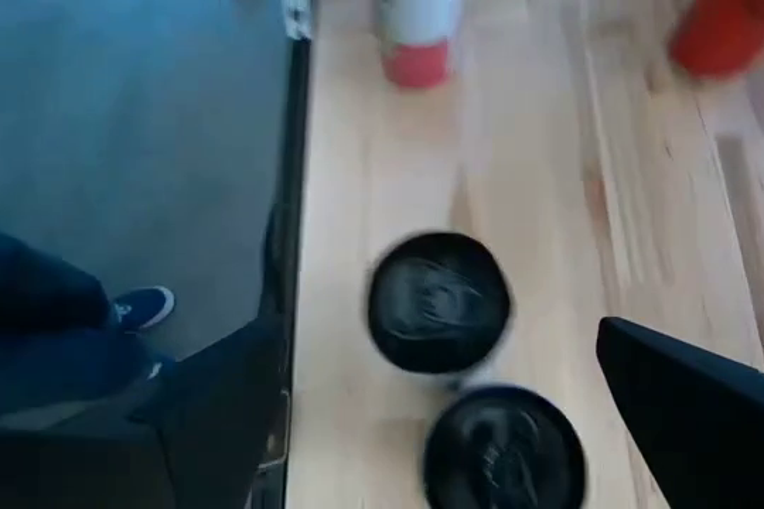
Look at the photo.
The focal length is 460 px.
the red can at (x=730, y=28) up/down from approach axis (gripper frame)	4 inches up.
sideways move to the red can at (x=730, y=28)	8 inches right.
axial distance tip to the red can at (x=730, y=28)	10 inches.
